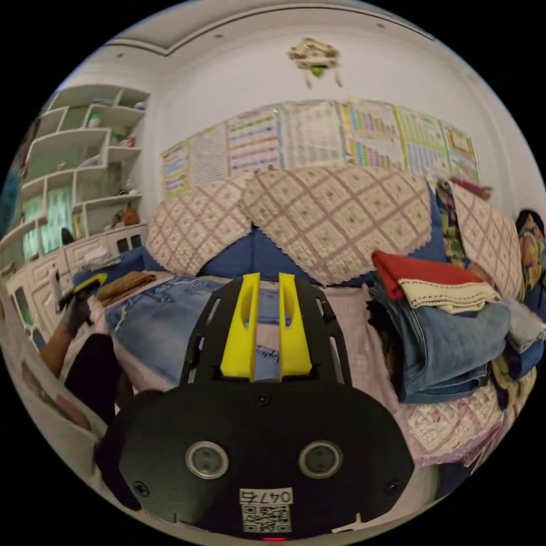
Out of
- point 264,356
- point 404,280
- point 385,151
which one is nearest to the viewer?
point 404,280

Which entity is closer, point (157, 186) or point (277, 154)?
point (277, 154)

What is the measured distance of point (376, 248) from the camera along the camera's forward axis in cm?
68.0

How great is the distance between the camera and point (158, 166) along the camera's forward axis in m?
1.519

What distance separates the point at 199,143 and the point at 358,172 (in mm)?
1682

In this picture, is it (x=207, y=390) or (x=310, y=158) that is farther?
(x=310, y=158)

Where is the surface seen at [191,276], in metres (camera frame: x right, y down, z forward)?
(-0.615, -0.003, 1.066)

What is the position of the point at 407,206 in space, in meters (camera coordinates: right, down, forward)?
(0.709, -0.378, 0.636)

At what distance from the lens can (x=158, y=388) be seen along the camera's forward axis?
0.309m

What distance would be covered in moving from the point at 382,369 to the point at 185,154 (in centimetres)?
240.4

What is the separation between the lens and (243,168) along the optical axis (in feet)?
4.182

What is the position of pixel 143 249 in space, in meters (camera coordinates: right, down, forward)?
(-1.392, -0.283, 1.326)

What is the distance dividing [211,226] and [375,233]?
3.247 ft

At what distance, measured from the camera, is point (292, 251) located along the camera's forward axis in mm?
817

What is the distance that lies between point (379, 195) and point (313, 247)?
468mm

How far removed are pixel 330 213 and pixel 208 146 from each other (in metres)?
1.541

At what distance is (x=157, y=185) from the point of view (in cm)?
160.5

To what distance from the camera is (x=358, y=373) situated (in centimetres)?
35.8

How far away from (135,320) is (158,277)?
622 mm

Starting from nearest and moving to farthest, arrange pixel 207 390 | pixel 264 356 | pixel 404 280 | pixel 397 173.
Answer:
pixel 207 390 → pixel 404 280 → pixel 264 356 → pixel 397 173

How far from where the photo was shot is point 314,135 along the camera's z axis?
0.993 metres

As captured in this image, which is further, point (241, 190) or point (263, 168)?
point (263, 168)

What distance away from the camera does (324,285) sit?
2.691ft
